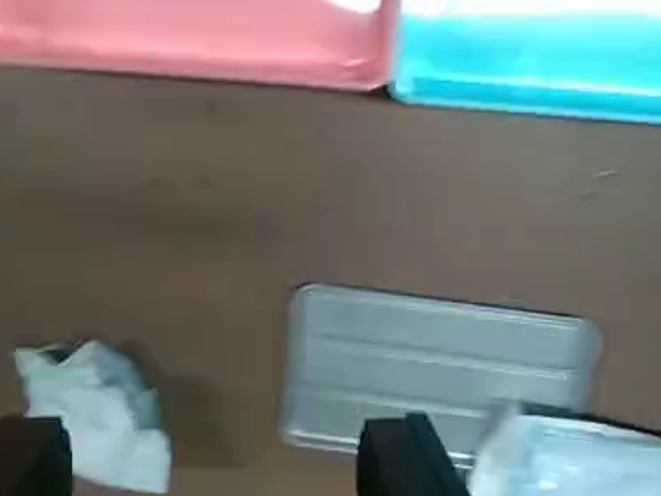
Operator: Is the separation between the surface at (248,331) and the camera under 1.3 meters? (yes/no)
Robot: Yes
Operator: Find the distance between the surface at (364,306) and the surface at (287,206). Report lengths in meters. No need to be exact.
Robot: 0.10 meters
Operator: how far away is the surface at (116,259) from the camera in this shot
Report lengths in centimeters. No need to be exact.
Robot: 56 centimeters
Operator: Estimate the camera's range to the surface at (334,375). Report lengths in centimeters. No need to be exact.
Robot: 58 centimeters
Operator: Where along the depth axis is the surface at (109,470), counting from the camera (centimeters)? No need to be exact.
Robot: 55 centimeters
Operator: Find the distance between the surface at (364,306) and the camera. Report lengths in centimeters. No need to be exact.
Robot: 57 centimeters
